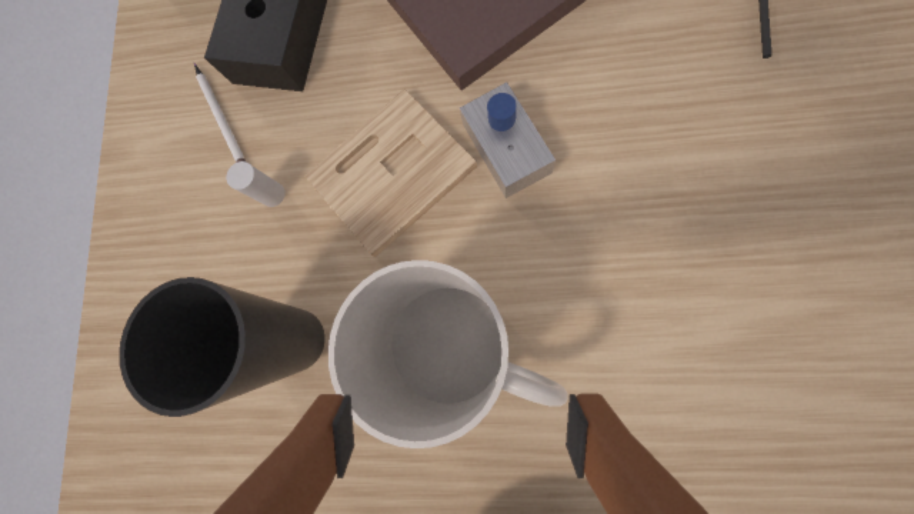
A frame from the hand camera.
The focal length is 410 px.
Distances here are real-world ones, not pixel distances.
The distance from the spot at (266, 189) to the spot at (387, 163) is 3.7 inches.
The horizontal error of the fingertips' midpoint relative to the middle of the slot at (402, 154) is 6.9 inches.
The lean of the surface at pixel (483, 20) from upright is 90 degrees.
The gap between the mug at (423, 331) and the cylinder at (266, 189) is 5.3 inches.
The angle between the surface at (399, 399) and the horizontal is 90 degrees.
